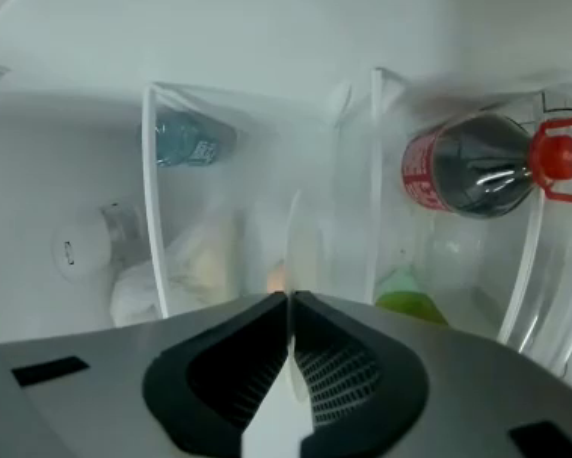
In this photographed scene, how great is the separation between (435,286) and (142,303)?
1.767 feet

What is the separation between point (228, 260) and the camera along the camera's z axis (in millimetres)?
434

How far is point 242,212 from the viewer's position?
477 millimetres

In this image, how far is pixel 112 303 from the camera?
33.4cm

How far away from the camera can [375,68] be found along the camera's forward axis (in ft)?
0.465

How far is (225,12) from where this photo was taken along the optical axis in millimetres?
82

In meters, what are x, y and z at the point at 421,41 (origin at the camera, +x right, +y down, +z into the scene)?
(0.085, -0.112, 0.098)

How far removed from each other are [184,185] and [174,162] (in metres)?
0.220

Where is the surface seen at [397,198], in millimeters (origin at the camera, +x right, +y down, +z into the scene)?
(214, -53, 408)

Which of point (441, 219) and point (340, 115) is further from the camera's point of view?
point (441, 219)

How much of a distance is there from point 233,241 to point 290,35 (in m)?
0.386

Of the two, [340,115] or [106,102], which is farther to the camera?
[340,115]

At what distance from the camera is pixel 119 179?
1.200 ft

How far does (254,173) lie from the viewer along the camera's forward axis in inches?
17.84

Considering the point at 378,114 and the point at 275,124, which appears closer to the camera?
the point at 378,114

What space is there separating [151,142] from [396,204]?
412 mm

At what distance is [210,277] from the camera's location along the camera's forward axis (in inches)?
16.22

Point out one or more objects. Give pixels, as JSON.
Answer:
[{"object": "plate", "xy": [276, 423]}]
